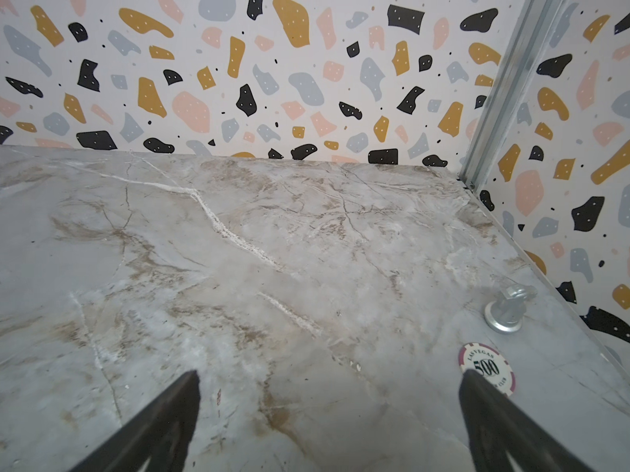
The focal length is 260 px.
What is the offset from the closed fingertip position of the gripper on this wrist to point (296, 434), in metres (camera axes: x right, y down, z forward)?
(-0.017, 0.065, 0.071)

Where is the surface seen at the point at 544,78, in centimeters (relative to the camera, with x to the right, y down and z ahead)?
(31.9, -20.3, 34.5)

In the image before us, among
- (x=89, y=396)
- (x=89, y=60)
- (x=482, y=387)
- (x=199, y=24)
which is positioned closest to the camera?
(x=482, y=387)

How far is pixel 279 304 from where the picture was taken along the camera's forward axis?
0.237m

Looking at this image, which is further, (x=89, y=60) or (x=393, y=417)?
(x=89, y=60)

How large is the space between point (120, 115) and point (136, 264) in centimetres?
31.1

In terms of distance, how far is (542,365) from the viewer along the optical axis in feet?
0.655

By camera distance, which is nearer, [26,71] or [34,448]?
[34,448]

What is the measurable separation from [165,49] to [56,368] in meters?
0.395

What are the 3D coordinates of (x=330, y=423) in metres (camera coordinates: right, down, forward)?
(0.011, 0.112, 0.170)

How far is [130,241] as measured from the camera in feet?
0.954

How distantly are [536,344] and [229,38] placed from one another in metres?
0.498

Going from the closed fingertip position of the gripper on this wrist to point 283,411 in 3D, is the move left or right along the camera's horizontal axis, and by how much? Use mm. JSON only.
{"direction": "left", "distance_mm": 27}

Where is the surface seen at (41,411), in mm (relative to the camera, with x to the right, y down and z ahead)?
(-168, 101, 174)

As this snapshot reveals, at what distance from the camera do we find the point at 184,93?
1.402ft

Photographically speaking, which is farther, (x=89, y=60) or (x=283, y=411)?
(x=89, y=60)

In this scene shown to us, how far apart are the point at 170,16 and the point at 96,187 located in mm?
239

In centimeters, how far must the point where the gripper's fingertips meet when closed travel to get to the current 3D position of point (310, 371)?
10.8

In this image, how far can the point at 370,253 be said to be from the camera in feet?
0.952

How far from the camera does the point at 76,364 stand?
19.5 centimetres

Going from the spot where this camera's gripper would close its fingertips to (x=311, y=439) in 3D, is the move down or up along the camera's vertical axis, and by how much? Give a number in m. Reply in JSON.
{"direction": "down", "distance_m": 0.067}

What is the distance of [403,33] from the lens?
0.373 metres

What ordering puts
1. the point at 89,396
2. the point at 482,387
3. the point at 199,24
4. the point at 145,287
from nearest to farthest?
the point at 482,387 < the point at 89,396 < the point at 145,287 < the point at 199,24

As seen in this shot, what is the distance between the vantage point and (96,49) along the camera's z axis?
1.302ft

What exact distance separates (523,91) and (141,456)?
537 millimetres

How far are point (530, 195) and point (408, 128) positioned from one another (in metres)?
0.209

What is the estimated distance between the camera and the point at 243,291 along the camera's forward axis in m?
0.247
